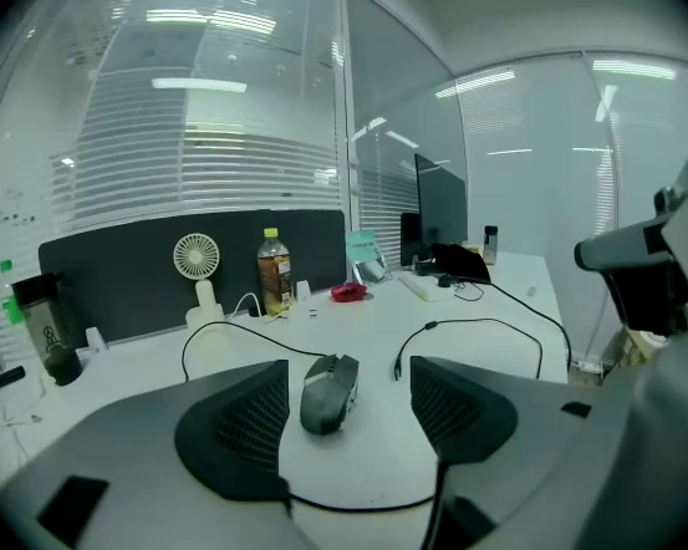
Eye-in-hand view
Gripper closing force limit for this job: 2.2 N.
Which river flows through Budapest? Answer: The Danube
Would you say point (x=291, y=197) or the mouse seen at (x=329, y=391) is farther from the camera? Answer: point (x=291, y=197)
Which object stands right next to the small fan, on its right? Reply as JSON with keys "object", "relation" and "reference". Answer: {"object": "bottle with yellow cap", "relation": "right of", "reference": "small fan"}
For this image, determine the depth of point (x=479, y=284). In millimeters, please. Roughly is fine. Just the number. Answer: 555
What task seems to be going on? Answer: Reaching to grasp the computer mouse
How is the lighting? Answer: Bright, with a cool greenish tint
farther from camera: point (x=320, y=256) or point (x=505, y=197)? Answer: point (x=505, y=197)
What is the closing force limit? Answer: 2.2 N
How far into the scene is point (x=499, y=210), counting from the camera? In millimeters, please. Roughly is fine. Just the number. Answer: 1155
